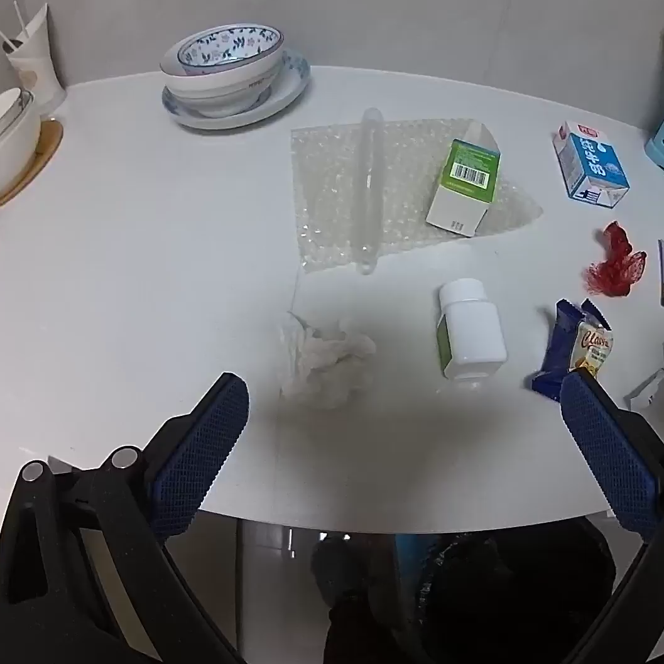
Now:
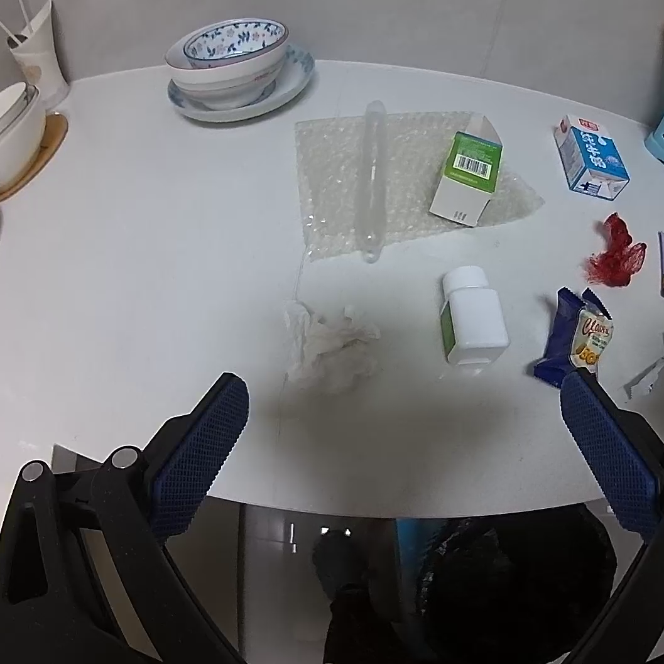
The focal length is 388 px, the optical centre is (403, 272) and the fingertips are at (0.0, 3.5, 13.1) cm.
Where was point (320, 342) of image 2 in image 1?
[315, 357]
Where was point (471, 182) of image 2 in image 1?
[468, 192]
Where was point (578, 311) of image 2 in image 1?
[577, 324]
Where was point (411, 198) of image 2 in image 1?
[408, 207]
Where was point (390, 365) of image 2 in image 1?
[386, 379]
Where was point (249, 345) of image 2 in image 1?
[245, 357]
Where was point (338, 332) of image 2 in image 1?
[333, 347]
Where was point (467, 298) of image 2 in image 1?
[464, 312]
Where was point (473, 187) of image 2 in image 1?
[470, 197]
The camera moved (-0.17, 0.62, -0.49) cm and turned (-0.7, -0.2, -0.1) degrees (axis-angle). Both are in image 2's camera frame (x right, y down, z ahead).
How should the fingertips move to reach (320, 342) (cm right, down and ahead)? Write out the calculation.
Match in image 1: (315, 357)
Lens distortion: too large to triangulate
Depth by eye: about 25.8 cm
Right of the camera: about -5.7 cm
Down from the camera: about 4.8 cm
From the fingertips = (right, down, depth) - fingertips = (-5.7, 4.8, 25.8) - (0.0, 3.5, 13.1) = (-5.7, 1.3, 12.7) cm
Would the fingertips close on that exact spot? no
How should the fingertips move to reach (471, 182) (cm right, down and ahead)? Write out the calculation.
Match in image 1: (468, 192)
Lens distortion: small
Without the rotation = (468, 192) rotated by (0.7, 0.2, 0.1) degrees = (470, 187)
Parallax in y = 187 - 182 = 5 px, too small to triangulate
Depth by eye: about 32.1 cm
Right of the camera: about 5.8 cm
Down from the camera: about -7.7 cm
From the fingertips = (right, down, depth) - fingertips = (5.8, -7.7, 32.1) - (0.0, 3.5, 13.1) = (5.8, -11.2, 19.0) cm
Would the fingertips close on that exact spot? no
